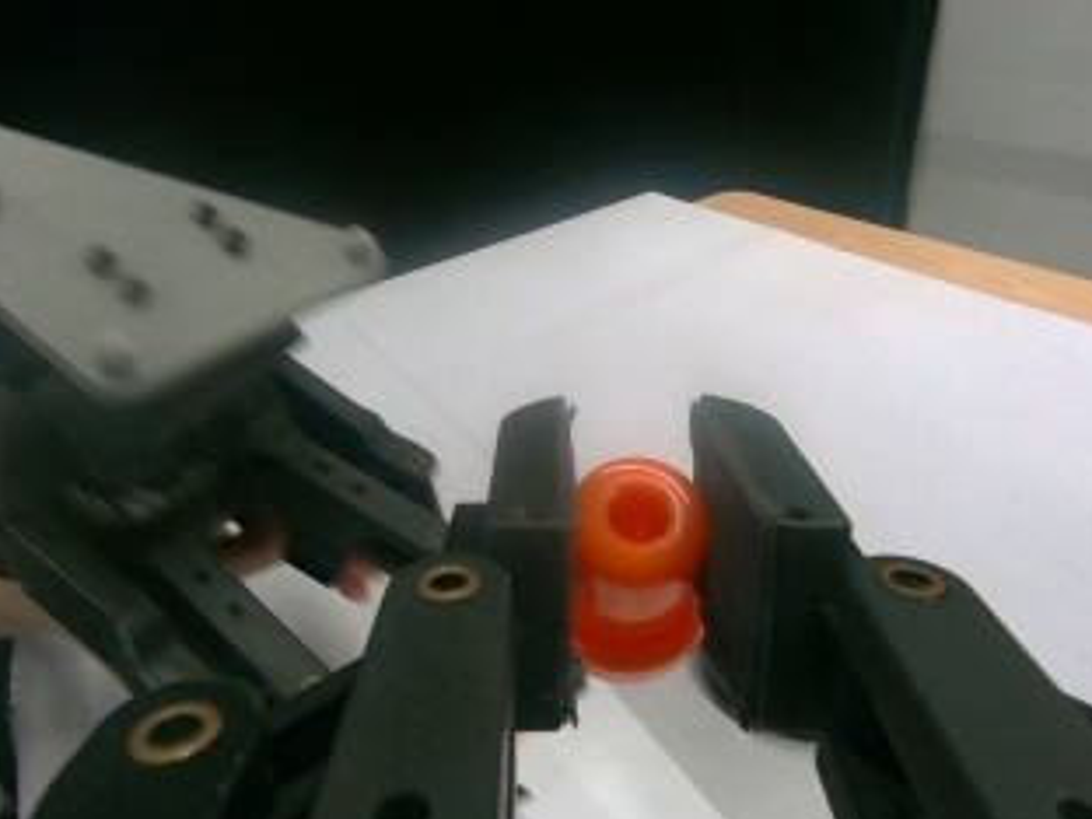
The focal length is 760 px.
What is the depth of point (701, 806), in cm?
20.8
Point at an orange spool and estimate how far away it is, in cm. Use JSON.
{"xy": [642, 509], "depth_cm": 9.6}
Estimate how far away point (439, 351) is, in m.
0.451
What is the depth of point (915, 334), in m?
0.408
